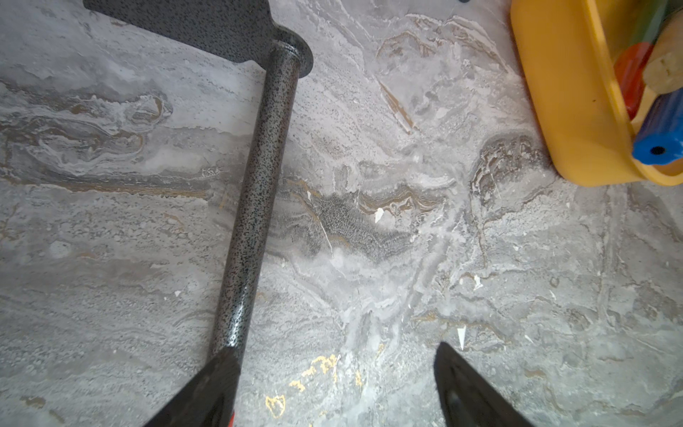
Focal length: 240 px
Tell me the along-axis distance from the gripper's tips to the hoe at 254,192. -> approx. 7.8 centimeters
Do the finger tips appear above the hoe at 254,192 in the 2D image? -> no
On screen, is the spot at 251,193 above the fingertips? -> yes
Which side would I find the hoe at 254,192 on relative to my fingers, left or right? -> left
